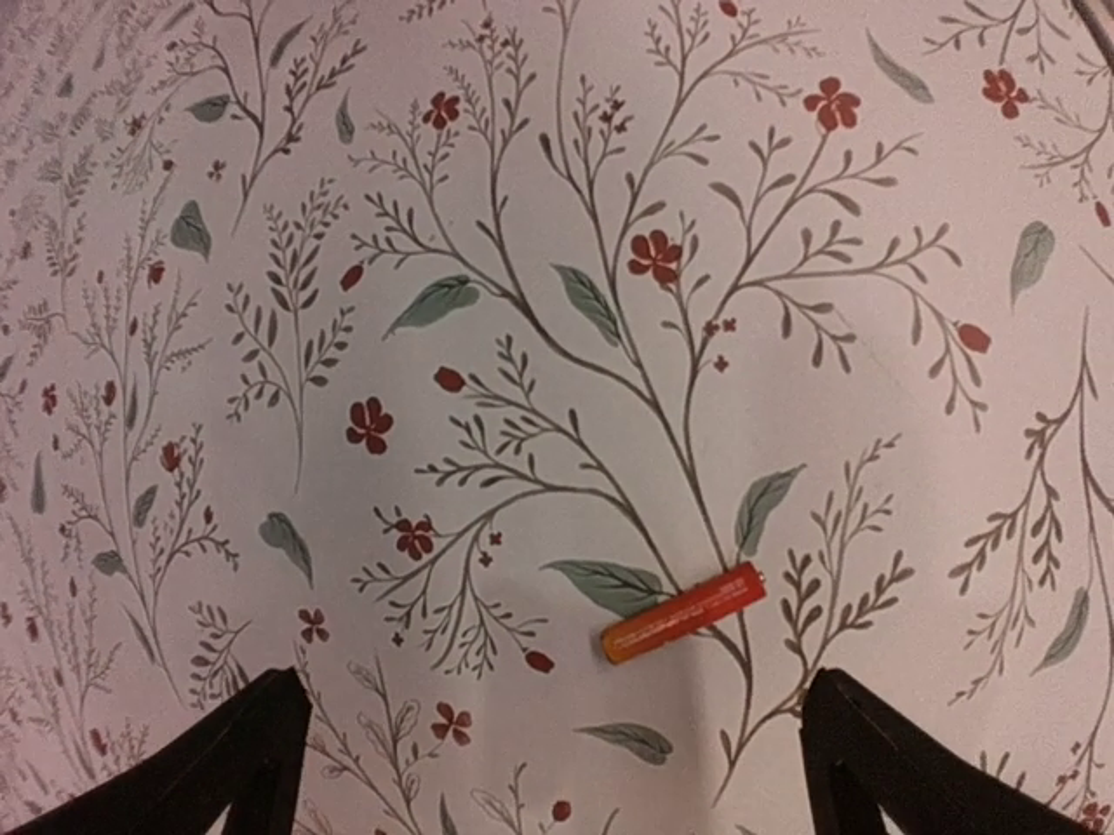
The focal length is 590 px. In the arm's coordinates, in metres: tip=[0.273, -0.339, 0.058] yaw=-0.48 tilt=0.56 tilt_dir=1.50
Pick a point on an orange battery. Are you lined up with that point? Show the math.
Orange battery: at (693, 609)
Spot straight below the gripper: (602, 633)
Gap right in the image ~ 0.022 m
Gap up in the image ~ 0.007 m
Image right, in the arm's axes = (cos(yaw), sin(yaw)) = (cos(-0.48), sin(-0.48)) = (0.887, -0.462)
Image up, in the arm's axes = (-sin(yaw), cos(yaw)) = (0.462, 0.887)
Move = gap right * image right + gap up * image up = 0.022 * (0.887, -0.462) + 0.007 * (0.462, 0.887) = (0.023, -0.004) m
New position = tip + move = (0.273, -0.339) + (0.023, -0.004) = (0.296, -0.343) m
Distance to move = sqrt(0.023**2 + (-0.004)**2) = 0.023 m
Lined up (within 0.02 m)? 0.023 >= 0.02, so no
